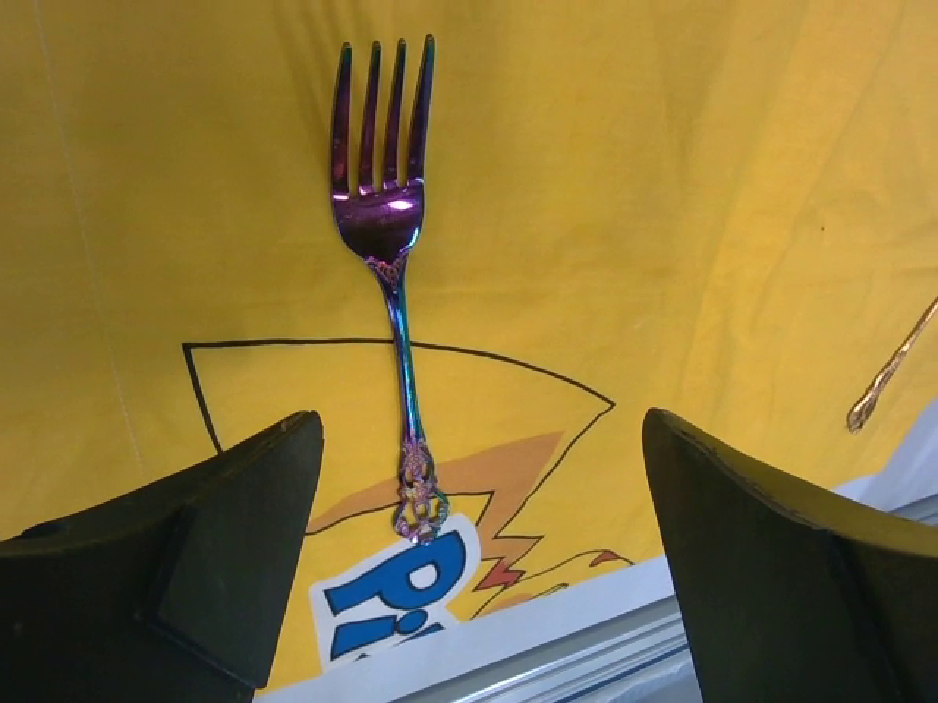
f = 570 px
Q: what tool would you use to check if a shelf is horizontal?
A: a spirit level
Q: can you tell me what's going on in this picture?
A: a shiny purple and blue fork with an ornate handle is lying on a yellow cloth printed with a cartoon drawing and some blue lettering. two dark gripper fingers reach in from the bottom corners, and the end of a copper-coloured utensil shows at the right edge.
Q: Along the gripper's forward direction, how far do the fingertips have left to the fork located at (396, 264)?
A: 4.9 centimeters
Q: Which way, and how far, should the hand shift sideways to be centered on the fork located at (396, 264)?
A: 2.5 centimeters to the left
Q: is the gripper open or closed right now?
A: it's open
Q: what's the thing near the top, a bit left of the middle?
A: a shiny purple fork
